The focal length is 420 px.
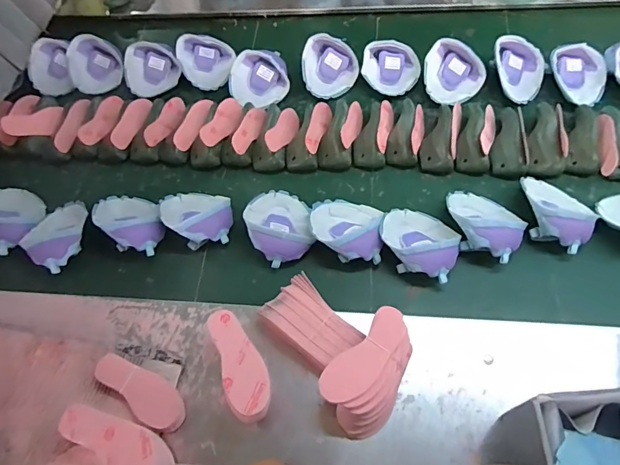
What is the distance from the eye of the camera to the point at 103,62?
1.033 meters

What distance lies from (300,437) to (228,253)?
13.35 inches

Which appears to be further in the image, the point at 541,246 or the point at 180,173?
the point at 180,173

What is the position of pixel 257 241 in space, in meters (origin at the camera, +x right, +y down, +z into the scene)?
(-0.092, 0.016, 0.736)

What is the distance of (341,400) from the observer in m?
0.551

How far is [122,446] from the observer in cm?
54.6

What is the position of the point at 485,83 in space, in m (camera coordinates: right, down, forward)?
(0.381, -0.323, 0.916)

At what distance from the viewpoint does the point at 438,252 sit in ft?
2.265

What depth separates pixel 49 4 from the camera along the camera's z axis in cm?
106.2

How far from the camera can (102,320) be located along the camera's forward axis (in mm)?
709

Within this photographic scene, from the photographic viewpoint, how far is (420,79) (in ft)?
3.002

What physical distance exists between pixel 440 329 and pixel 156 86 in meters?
0.826

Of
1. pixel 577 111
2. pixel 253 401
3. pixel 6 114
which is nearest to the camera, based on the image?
pixel 253 401

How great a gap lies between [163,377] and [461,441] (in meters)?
0.443

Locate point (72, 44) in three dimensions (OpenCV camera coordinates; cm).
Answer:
(-55.7, -44.1, 99.1)

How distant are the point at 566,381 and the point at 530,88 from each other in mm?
617

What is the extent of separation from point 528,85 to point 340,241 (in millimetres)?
578

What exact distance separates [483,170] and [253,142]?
0.461 m

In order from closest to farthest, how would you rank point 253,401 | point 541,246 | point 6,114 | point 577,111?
point 253,401 < point 541,246 < point 577,111 < point 6,114

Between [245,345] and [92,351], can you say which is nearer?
[245,345]

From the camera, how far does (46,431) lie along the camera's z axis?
0.628 m

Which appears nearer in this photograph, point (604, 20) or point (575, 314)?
point (575, 314)

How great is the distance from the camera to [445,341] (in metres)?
0.665
